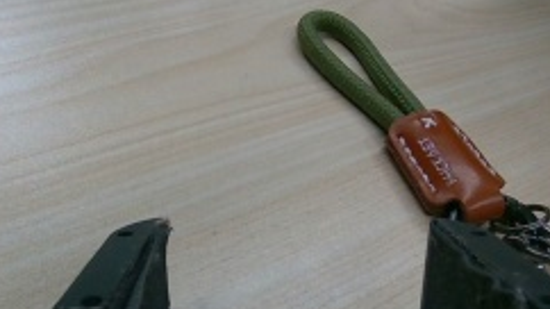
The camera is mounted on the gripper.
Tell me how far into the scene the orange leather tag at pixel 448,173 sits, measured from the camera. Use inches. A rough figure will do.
6 inches.

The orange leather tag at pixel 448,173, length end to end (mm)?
41 millimetres.

